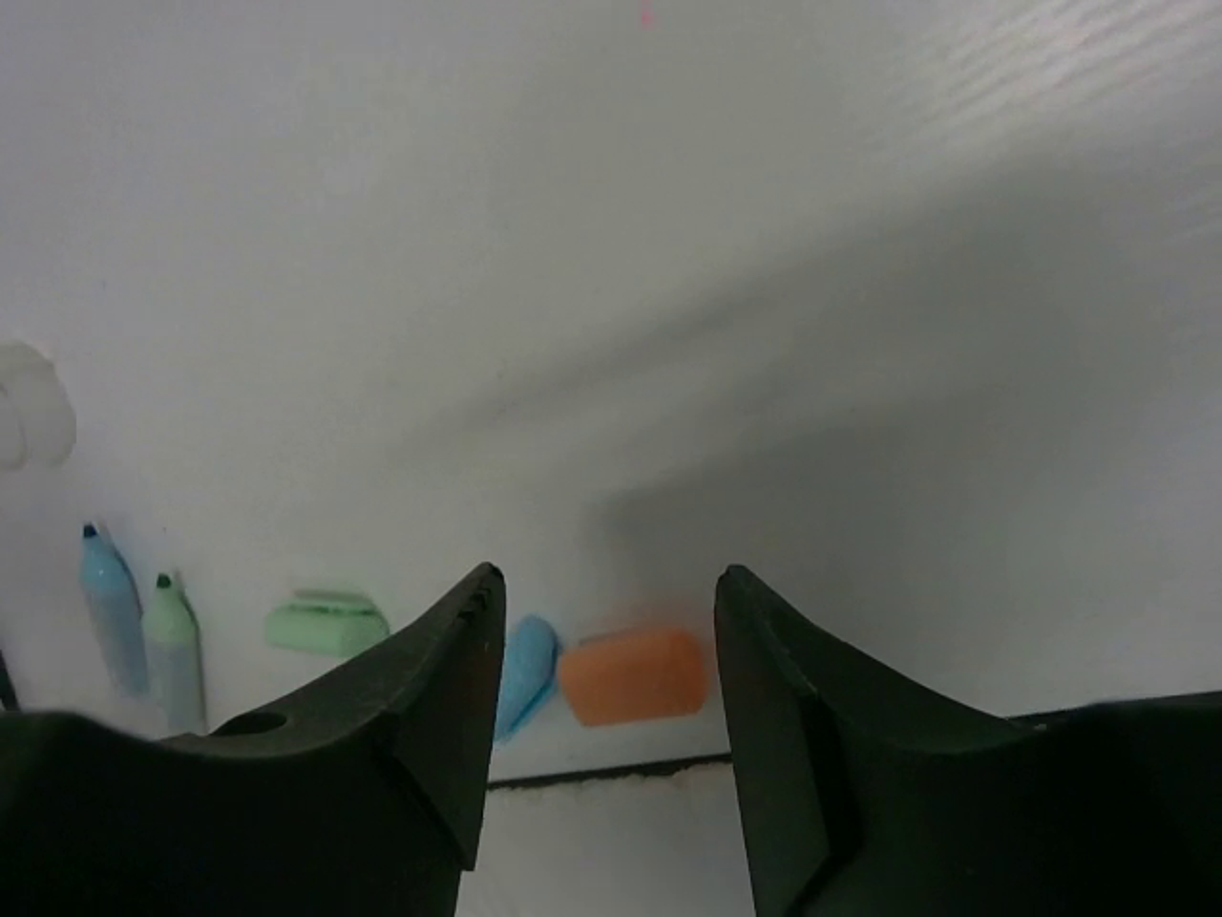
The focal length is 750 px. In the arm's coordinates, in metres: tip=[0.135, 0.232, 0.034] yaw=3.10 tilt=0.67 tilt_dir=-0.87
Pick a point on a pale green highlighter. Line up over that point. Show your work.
Pale green highlighter: pixel (340, 625)
Where the gripper would land: (704, 494)
Offset right in the image: about -0.120 m
Offset up in the image: about -0.063 m
Image right, in the arm's axes = (cos(yaw), sin(yaw)) = (cos(3.10), sin(3.10)) = (-0.999, 0.042)
Image up, in the arm's axes = (-sin(yaw), cos(yaw)) = (-0.042, -0.999)
Move = offset right * image right + offset up * image up = -0.120 * (-0.999, 0.042) + (-0.063) * (-0.042, -0.999) = (0.123, 0.058) m
New position = tip + move = (0.135, 0.232) + (0.123, 0.058) = (0.258, 0.290) m
Length of the move = sqrt(0.123^2 + 0.058^2) = 0.136 m
Already lined up (within 0.02 m)? 0.136 >= 0.02, so no
